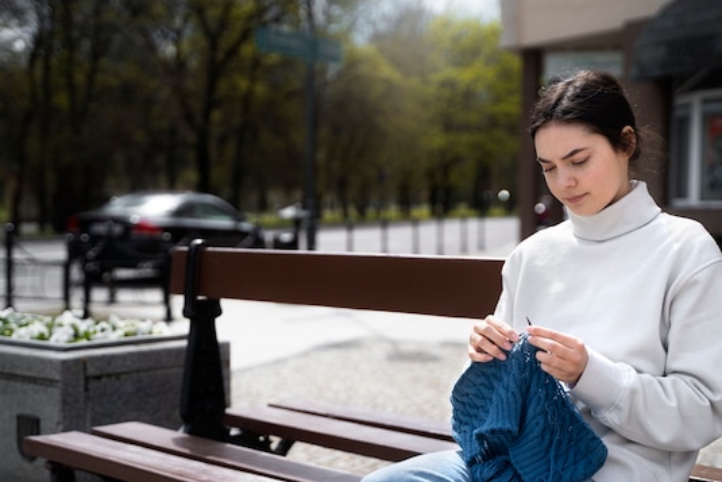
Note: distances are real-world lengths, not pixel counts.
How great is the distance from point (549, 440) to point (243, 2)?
1484 inches

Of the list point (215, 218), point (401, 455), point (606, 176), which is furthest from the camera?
point (215, 218)

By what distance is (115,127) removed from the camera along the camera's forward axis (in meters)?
36.4

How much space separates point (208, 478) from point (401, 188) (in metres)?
62.9

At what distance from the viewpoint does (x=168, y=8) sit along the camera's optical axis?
119 ft

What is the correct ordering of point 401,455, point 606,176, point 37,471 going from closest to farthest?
point 606,176, point 401,455, point 37,471

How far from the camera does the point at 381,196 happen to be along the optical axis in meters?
62.5

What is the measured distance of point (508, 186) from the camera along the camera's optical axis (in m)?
72.7

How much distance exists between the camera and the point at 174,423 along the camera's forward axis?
3934 mm

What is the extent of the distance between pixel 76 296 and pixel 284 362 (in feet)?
22.6

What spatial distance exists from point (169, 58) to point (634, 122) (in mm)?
37725

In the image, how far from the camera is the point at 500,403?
6.40 feet

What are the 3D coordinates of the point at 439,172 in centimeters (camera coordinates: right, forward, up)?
(535, 6479, 471)

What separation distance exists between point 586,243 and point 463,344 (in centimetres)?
672

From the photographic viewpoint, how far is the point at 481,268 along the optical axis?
2.59m

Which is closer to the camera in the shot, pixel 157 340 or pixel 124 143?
pixel 157 340

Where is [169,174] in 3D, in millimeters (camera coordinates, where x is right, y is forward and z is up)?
(-10120, 49980, 3492)

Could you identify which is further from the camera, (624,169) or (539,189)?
(539,189)

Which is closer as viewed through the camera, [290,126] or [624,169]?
[624,169]

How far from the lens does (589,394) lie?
6.08ft

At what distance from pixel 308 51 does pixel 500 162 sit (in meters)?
56.3

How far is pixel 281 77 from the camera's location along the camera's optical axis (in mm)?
40362

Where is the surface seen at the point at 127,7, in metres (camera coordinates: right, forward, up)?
(-8.55, 34.69, 8.55)
